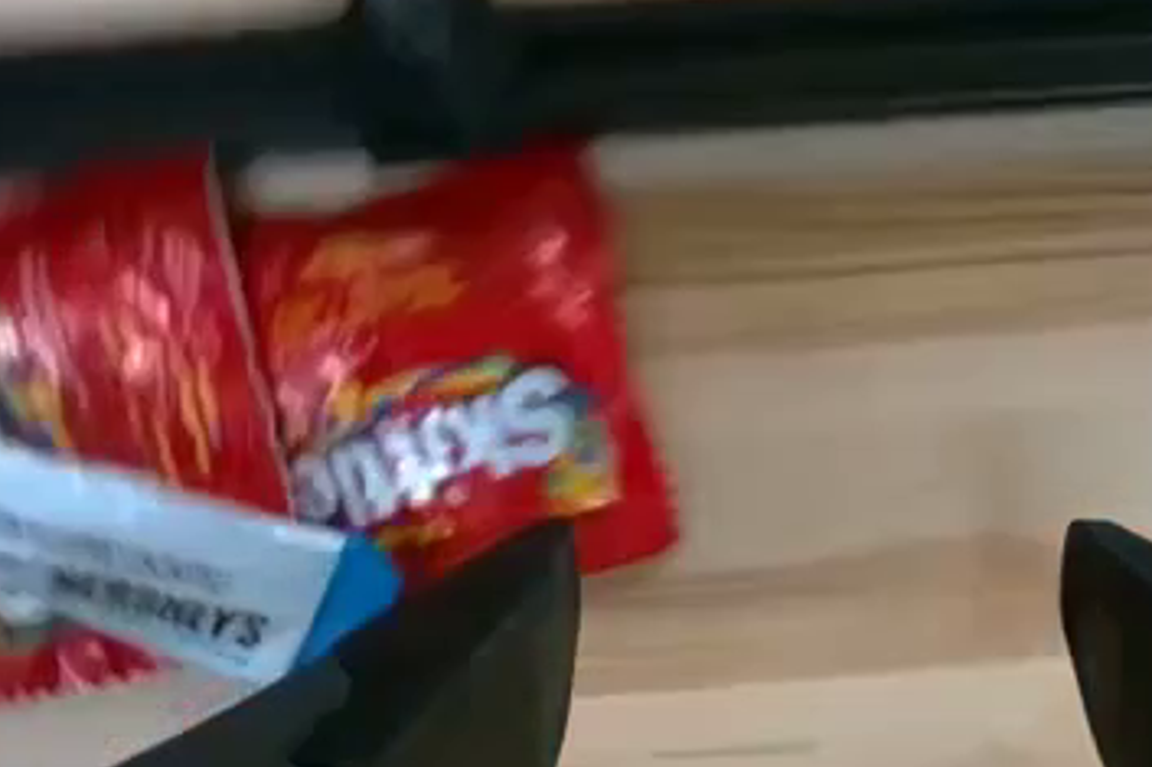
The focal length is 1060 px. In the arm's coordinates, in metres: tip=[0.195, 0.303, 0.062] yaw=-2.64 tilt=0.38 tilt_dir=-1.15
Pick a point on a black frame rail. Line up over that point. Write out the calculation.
Black frame rail: pixel (993, 37)
Spot straight below the gripper: (783, 513)
Offset right in the picture ≈ 0.034 m
Offset up in the picture ≈ 0.078 m
Picture right, in the arm's axes = (cos(yaw), sin(yaw)) = (cos(-2.64), sin(-2.64)) = (-0.877, -0.481)
Picture up, in the arm's axes = (-sin(yaw), cos(yaw)) = (0.481, -0.877)
Move = offset right × picture right + offset up × picture up = 0.034 × (-0.877, -0.481) + 0.078 × (0.481, -0.877) = (0.008, -0.085) m
Goal = tip + move = (0.195, 0.303) + (0.008, -0.085) = (0.203, 0.218) m
Length of the move = √(0.008² + (-0.085)²) = 0.085 m
Lined up already (within 0.02 m)? 0.085 ≥ 0.02, so no
